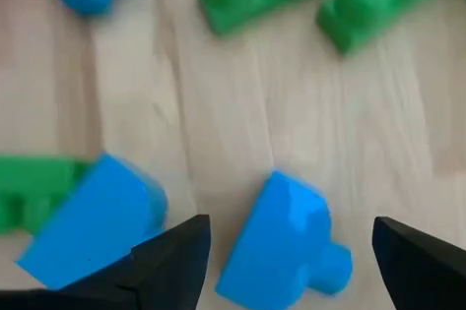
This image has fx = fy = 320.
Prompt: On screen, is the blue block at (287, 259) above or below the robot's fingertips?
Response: Below

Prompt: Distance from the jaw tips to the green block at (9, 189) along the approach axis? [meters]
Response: 0.037

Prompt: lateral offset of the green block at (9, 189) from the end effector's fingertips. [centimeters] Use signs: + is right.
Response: -13.0

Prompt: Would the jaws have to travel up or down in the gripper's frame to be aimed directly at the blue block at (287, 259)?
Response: down

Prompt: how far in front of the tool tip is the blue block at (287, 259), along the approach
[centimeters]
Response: 2.7

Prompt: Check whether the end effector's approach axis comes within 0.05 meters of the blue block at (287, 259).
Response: Yep

